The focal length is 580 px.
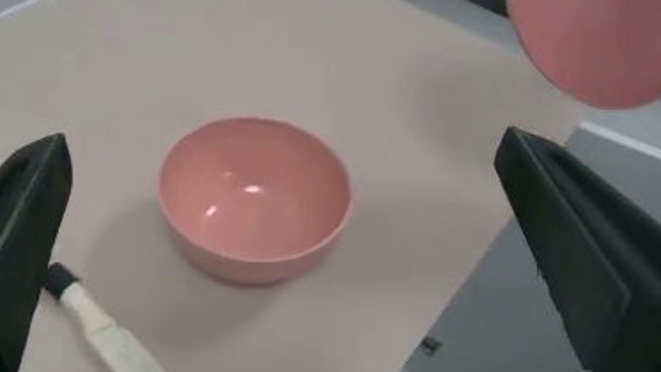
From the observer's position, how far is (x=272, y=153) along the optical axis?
0.49 m

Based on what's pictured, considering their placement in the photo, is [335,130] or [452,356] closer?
[335,130]

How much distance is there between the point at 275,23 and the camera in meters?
0.72

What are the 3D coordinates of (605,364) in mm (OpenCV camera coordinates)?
(43, 28, 100)

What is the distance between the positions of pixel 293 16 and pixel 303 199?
32.8 cm

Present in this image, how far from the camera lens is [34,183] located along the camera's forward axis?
101 millimetres

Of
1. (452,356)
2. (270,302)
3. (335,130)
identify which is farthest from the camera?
(452,356)

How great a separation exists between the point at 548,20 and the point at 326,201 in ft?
0.70

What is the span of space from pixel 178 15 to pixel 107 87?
0.17 m

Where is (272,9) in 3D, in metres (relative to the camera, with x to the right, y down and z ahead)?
(-0.077, -0.227, 0.736)

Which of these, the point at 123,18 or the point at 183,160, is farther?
the point at 123,18

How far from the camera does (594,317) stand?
10.2cm

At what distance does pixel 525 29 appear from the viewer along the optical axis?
1.450 ft

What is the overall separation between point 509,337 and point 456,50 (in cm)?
48.2

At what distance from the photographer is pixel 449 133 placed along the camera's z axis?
0.63 metres

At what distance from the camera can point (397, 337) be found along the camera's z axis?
43.5cm

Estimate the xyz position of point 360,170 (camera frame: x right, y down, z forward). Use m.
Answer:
(0.025, -0.015, 0.555)

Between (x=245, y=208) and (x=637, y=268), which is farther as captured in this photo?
(x=245, y=208)

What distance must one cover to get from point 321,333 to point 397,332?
2.24 inches

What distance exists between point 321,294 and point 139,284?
0.452 ft

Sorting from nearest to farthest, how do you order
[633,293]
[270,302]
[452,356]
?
[633,293] → [270,302] → [452,356]

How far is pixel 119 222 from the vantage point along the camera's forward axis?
454 millimetres

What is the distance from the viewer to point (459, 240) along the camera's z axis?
0.52m
